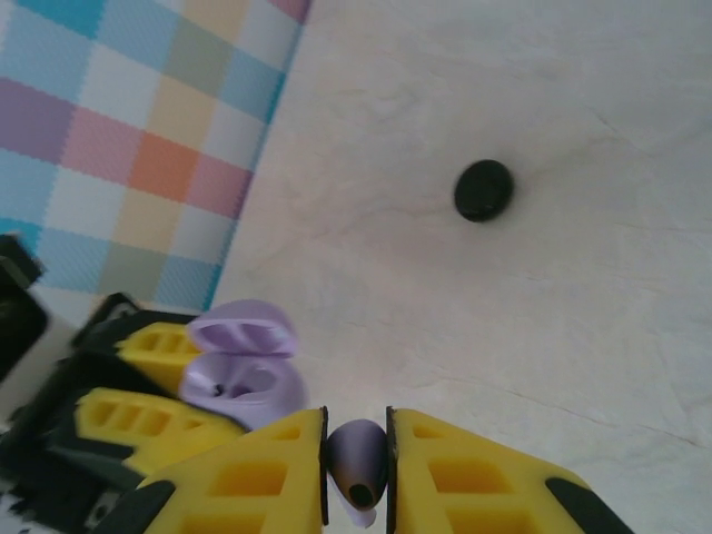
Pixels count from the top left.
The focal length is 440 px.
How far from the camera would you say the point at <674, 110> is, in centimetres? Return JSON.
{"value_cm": 26.1}

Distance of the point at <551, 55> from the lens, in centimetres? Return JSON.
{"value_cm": 33.3}

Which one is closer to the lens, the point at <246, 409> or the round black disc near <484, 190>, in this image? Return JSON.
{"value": "point at <246, 409>"}

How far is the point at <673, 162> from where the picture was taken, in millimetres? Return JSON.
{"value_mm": 255}

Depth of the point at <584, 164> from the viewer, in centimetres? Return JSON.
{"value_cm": 29.5}

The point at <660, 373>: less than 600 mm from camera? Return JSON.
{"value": true}

